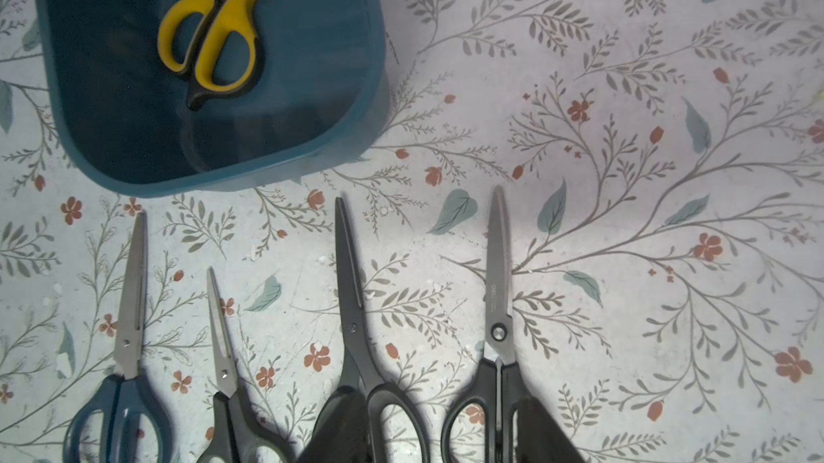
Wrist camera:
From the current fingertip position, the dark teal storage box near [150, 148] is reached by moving 18 centimetres left, 4 centimetres up and 14 centimetres forward.
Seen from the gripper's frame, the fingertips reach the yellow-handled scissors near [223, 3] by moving 15 centimetres left, 11 centimetres up and 20 centimetres forward.
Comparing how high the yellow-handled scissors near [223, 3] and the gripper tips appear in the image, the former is higher.
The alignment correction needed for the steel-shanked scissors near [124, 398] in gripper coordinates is 20 centimetres left and 10 centimetres down.
